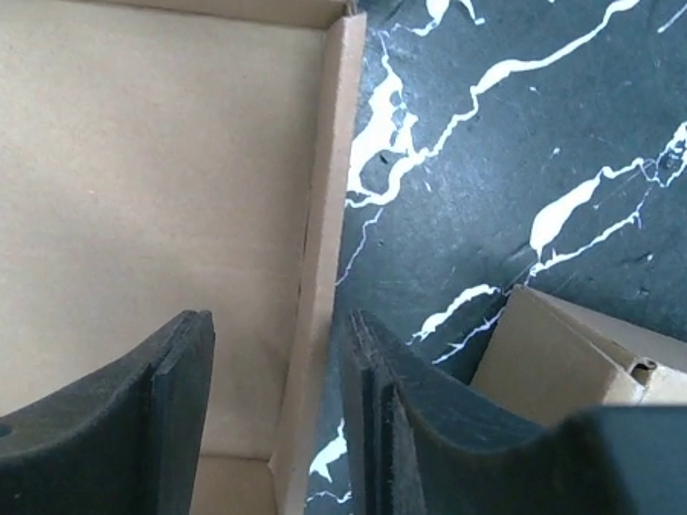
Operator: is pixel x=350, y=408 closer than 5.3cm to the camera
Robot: No
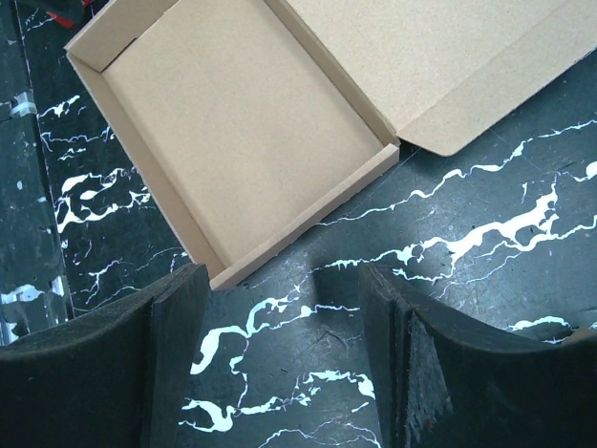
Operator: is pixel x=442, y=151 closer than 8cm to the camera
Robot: No
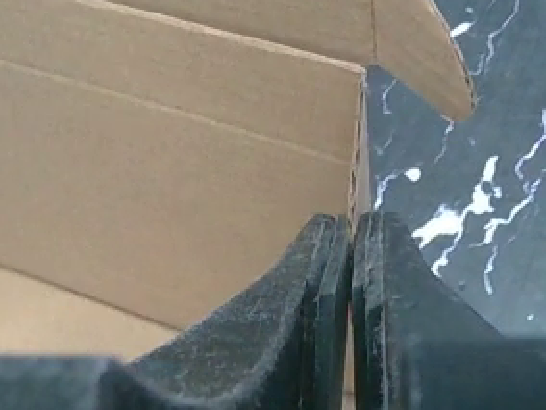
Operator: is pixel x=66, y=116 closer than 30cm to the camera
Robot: Yes
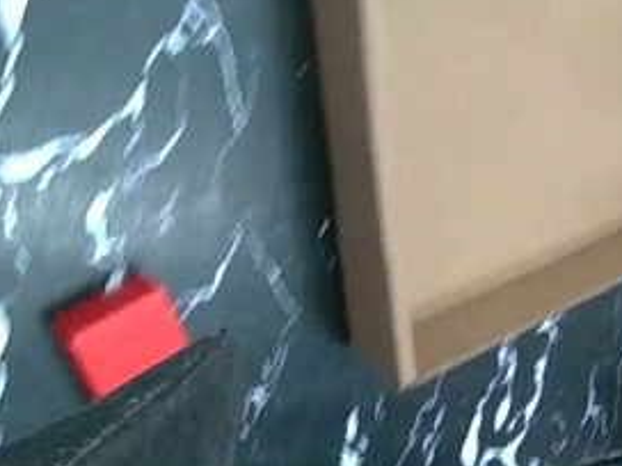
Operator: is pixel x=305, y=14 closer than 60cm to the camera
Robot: Yes
